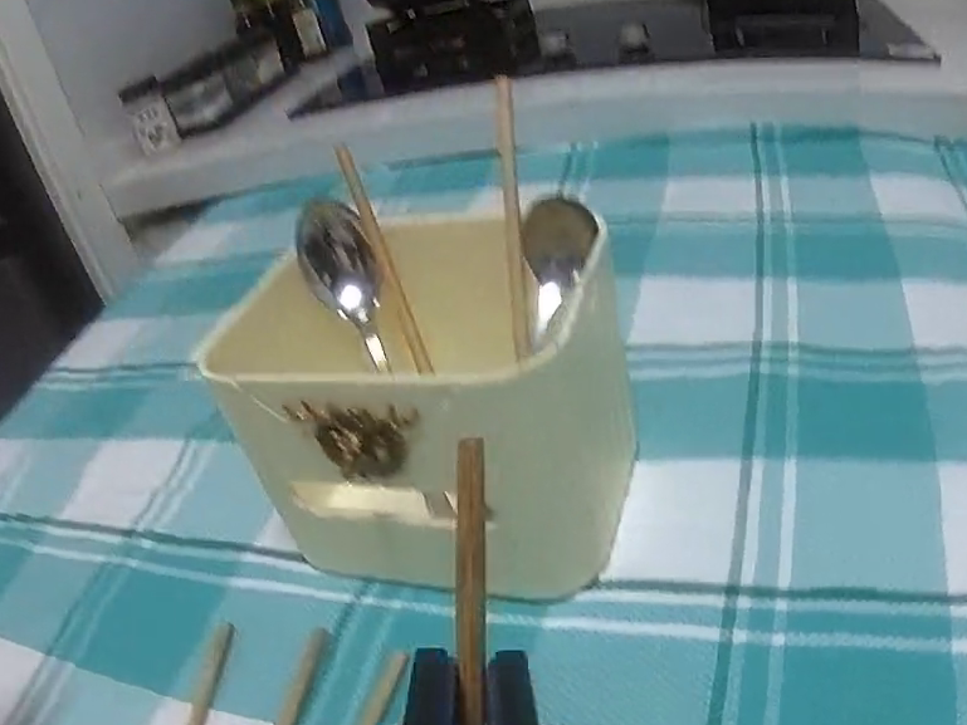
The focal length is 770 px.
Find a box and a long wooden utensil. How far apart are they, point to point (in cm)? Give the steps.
Box: at (355, 450), depth ~ 29.6 cm
Long wooden utensil: at (223, 637), depth ~ 36.0 cm
Offset across the image ~ 11.8 cm
Depth offset = 36.0 - 29.6 = 6.4 cm
Distance = sqrt(offset across the image**2 + depth offset**2) = sqrt(11.8**2 + 6.4**2) = 13.4 cm
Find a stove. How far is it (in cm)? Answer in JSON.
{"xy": [718, 19], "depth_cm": 77.6}
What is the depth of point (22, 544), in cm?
46.3
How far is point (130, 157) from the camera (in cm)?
91.8
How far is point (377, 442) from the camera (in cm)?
28.9
